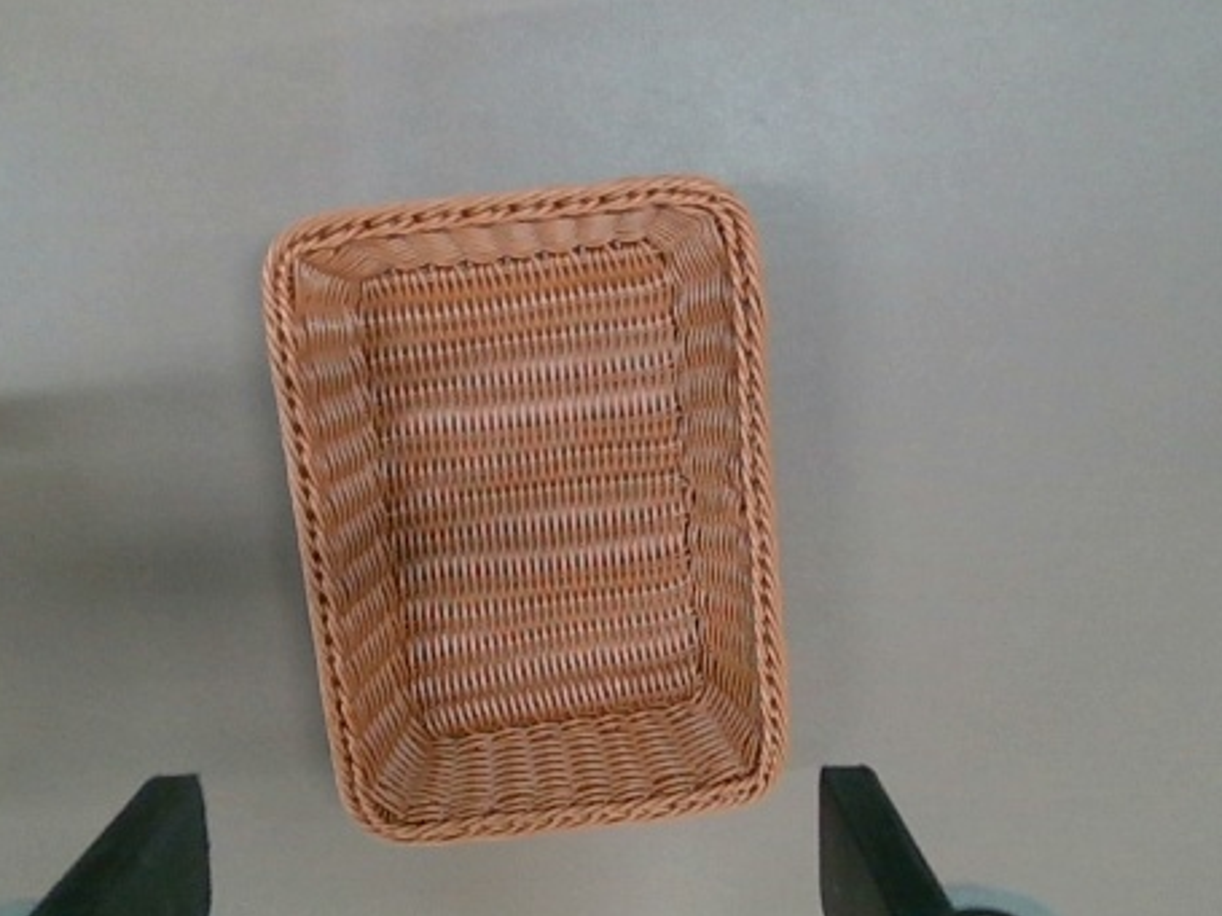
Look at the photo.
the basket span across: 24.2 cm.
